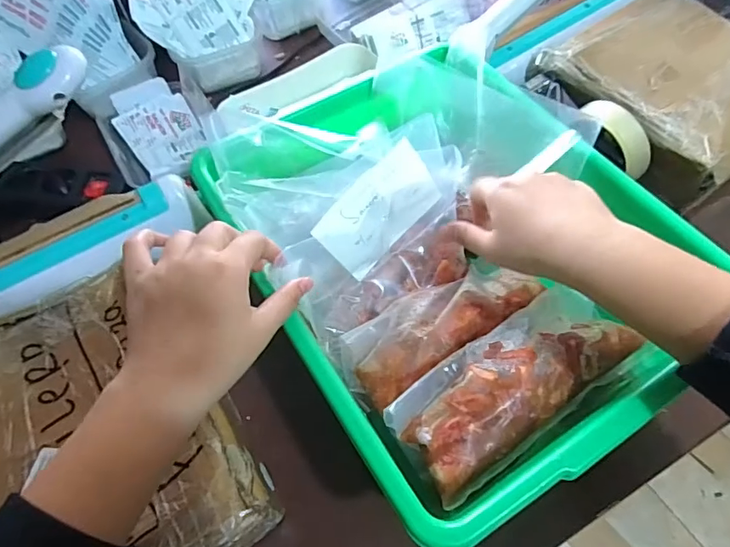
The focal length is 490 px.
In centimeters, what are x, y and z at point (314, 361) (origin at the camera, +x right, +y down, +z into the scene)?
(-3.5, 6.1, 33.2)

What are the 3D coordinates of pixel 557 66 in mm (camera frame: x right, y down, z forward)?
(215, -230, 549)

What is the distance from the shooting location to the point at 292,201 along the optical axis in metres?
0.43

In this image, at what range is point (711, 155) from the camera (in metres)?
0.47

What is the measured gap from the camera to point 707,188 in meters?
0.48

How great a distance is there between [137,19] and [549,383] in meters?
0.61

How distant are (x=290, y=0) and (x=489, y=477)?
65.9cm

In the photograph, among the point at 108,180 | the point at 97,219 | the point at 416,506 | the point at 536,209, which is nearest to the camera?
the point at 416,506

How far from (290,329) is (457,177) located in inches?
8.26

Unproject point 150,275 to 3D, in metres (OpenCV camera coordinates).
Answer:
(-0.134, 0.002, 0.309)

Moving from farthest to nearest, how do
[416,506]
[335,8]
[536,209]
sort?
[335,8]
[536,209]
[416,506]

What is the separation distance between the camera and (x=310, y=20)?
2.332ft

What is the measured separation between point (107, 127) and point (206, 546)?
0.50 metres

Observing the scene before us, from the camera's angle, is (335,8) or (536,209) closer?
(536,209)

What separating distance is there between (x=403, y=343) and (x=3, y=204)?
44.5 centimetres

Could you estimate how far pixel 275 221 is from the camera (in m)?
0.42

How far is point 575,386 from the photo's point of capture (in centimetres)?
34.6

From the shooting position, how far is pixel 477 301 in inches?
16.14

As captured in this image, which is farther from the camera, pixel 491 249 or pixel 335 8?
pixel 335 8

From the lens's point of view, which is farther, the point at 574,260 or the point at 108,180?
the point at 108,180

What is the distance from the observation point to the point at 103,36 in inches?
24.28

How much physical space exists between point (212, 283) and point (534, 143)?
1.010ft

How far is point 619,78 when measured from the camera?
534 mm
